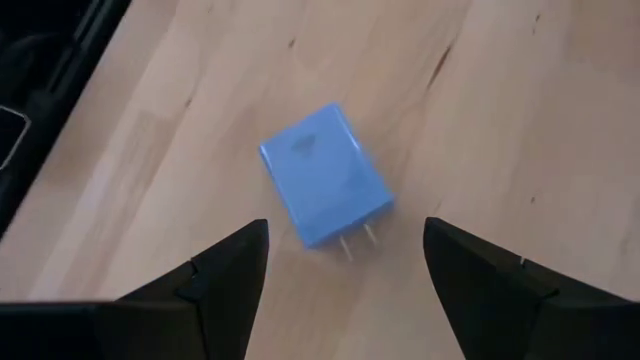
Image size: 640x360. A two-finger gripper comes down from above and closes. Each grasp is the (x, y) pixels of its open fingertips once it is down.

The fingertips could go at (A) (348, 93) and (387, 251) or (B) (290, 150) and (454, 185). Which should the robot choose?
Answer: A

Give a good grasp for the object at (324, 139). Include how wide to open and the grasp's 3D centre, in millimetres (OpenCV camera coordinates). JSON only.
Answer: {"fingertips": [[275, 213], [387, 149]], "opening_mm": 66, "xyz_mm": [6, 2, 167]}

